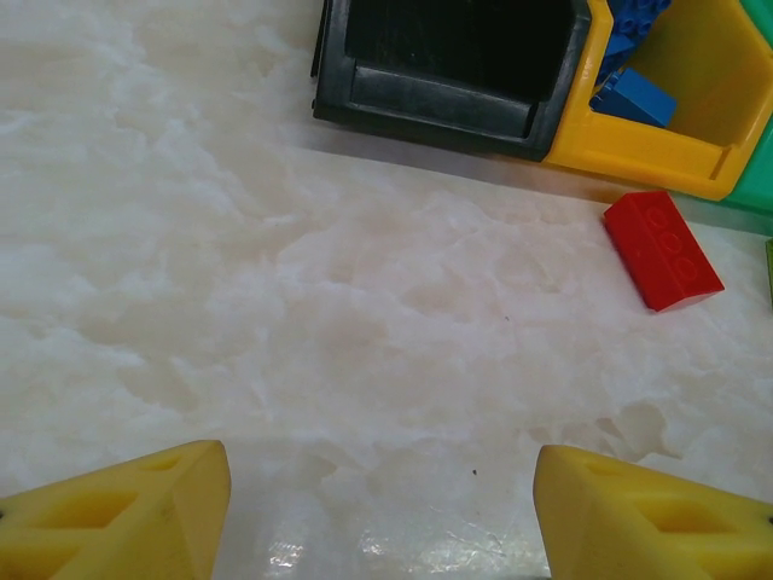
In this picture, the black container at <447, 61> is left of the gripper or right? right
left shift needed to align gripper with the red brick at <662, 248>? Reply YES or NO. NO
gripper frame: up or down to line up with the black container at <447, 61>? up
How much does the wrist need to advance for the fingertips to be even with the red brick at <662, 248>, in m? 0.165
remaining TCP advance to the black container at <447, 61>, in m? 0.262
